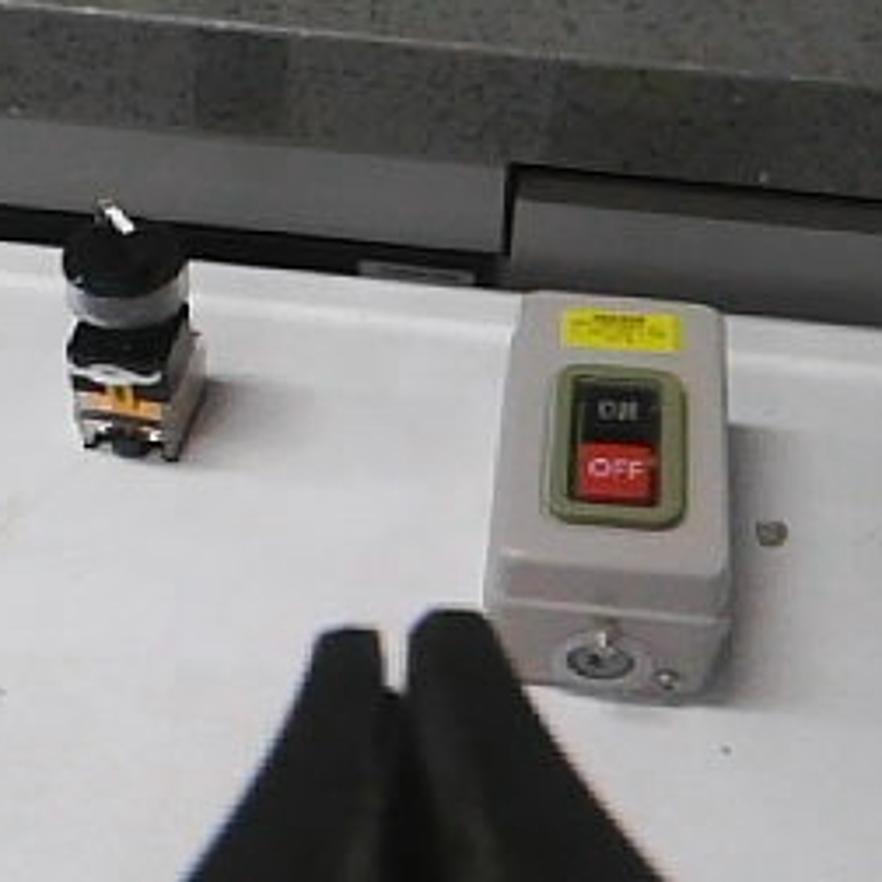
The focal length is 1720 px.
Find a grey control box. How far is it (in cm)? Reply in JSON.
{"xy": [614, 498], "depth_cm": 41.8}
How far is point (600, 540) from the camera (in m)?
0.411
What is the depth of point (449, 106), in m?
0.504
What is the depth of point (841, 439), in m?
0.506
